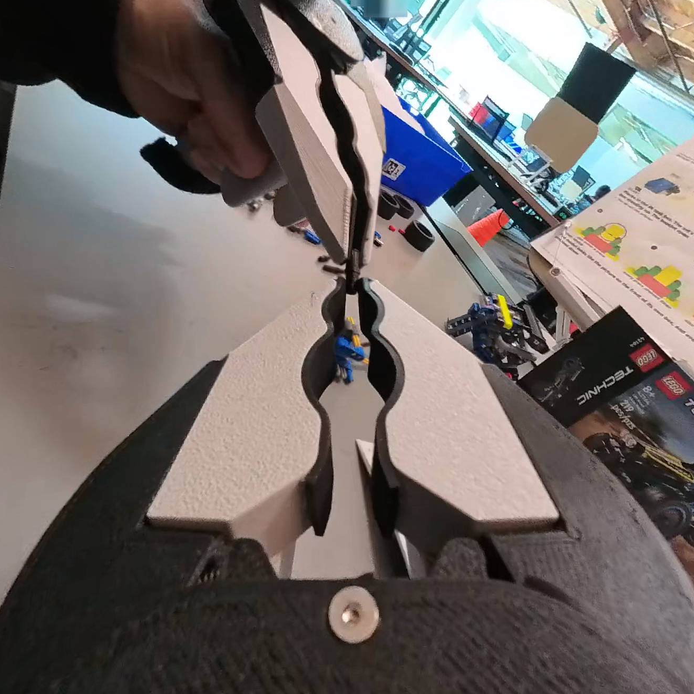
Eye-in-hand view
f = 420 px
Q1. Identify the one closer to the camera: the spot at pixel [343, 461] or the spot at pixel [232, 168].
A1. The spot at pixel [232, 168]

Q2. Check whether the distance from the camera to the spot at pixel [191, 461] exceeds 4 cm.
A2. Yes

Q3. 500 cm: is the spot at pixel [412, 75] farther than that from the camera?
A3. No

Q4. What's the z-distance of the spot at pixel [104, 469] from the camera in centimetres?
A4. 7.3 cm

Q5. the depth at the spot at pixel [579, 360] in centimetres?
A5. 42.7 cm

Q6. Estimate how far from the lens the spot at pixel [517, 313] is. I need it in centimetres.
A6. 45.8 cm

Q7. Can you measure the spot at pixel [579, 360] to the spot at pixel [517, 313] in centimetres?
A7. 7.7 cm

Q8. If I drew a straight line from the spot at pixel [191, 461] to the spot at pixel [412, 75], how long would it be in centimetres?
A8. 392.5 cm

